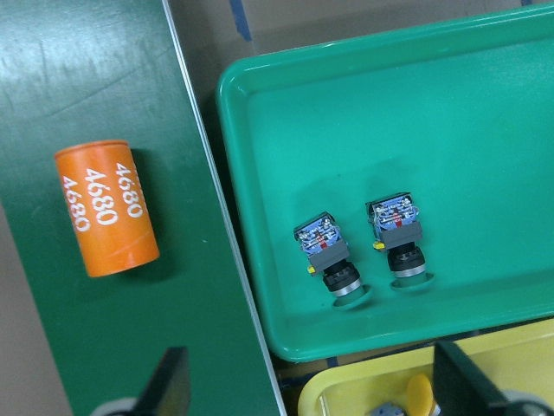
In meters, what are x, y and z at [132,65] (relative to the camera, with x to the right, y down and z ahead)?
(-0.100, -0.098, 0.276)

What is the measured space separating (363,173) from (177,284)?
0.586 feet

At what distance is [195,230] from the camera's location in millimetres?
284

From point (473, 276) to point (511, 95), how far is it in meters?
0.159

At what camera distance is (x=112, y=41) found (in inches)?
10.82

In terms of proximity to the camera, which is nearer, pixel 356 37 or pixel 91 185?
pixel 91 185

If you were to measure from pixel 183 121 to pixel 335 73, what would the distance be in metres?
0.137

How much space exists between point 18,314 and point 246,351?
0.736 ft

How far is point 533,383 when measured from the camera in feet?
1.188

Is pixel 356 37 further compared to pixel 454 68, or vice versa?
pixel 454 68

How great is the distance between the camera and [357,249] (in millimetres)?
356

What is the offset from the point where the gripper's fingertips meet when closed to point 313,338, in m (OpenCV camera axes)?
(0.018, 0.055, 0.187)

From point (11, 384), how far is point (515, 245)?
0.472 m

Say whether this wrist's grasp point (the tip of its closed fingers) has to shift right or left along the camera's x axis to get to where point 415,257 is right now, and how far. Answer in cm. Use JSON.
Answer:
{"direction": "right", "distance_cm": 9.8}

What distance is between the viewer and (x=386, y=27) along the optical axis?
33.8 centimetres

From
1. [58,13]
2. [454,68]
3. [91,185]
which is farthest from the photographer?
[454,68]

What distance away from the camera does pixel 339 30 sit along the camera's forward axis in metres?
0.339

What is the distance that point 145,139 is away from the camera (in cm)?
28.1

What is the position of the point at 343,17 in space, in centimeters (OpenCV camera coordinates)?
(5.4, -16.0, 33.8)

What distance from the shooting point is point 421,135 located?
1.131 feet

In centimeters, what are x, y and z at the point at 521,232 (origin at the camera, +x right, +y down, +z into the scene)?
(21.2, 2.1, 35.0)

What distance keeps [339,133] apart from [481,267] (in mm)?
172

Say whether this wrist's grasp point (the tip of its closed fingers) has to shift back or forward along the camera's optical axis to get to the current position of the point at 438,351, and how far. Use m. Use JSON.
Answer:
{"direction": "back", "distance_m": 0.021}

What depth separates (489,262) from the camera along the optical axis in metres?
0.353

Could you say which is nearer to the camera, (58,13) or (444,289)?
(58,13)

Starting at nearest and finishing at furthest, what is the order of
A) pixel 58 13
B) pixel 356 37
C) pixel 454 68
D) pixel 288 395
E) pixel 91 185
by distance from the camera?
pixel 91 185 < pixel 58 13 < pixel 356 37 < pixel 454 68 < pixel 288 395

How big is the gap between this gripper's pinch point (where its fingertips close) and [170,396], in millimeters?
59
